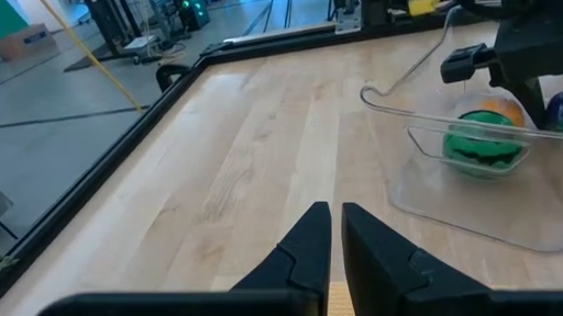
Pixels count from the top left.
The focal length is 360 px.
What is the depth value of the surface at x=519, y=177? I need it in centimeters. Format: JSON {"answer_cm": 30.3}
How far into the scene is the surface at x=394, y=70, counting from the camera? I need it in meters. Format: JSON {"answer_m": 0.544}
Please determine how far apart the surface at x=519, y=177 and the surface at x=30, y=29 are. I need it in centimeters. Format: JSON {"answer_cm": 642.5}
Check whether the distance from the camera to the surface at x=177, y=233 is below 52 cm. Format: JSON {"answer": true}
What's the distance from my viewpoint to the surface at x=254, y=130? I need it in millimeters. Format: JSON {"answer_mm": 493}
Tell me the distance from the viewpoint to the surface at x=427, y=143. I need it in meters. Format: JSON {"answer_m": 0.376}
